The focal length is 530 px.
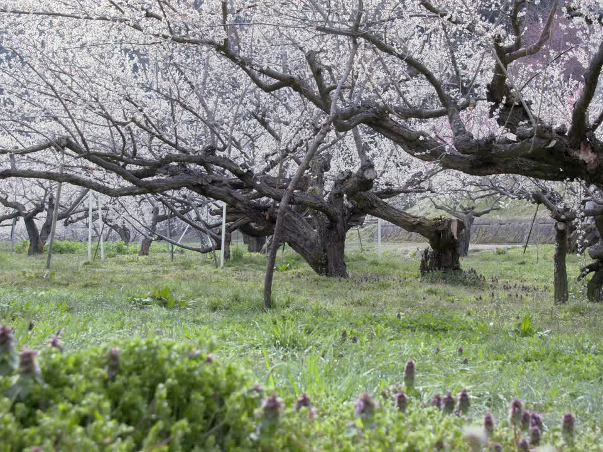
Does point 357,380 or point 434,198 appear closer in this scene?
point 357,380

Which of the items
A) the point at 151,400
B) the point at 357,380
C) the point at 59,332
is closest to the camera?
the point at 151,400

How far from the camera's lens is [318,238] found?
12.2 metres

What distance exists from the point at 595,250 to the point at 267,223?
695 cm

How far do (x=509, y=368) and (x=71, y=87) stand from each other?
8758mm

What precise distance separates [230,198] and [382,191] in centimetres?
468

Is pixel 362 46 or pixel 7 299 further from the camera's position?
pixel 362 46

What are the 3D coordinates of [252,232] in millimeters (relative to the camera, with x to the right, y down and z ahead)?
(-1514, 204, 16590)

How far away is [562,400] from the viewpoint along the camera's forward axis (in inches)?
115

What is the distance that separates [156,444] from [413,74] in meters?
10.0

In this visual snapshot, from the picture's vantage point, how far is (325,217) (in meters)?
12.2

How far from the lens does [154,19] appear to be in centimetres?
739

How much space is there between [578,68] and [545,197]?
51.0 ft

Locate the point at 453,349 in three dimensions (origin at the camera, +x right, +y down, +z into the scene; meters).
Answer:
(1.23, 1.00, 4.28)

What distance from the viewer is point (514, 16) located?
6666 mm

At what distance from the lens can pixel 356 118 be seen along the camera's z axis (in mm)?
7218

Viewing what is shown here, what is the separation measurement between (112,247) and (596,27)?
18.1m

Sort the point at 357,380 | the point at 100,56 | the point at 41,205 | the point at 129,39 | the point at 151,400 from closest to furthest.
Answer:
the point at 151,400, the point at 357,380, the point at 129,39, the point at 100,56, the point at 41,205

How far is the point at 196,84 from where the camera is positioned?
1161 cm

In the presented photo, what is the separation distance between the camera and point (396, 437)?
5.78 feet

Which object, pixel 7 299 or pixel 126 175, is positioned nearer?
pixel 7 299

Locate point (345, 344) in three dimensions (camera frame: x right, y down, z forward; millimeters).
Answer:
(340, 923, 4134)

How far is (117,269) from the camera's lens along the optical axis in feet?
41.3
